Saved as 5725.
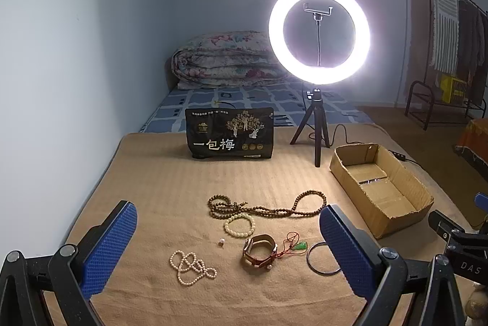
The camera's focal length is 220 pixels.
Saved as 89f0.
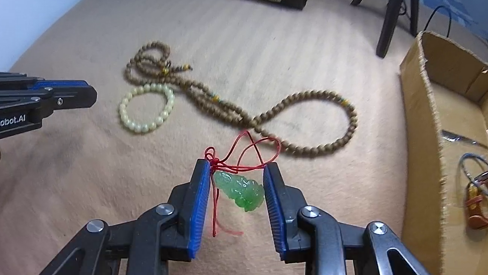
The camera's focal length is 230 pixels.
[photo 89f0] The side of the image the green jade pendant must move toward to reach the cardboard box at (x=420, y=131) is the right.
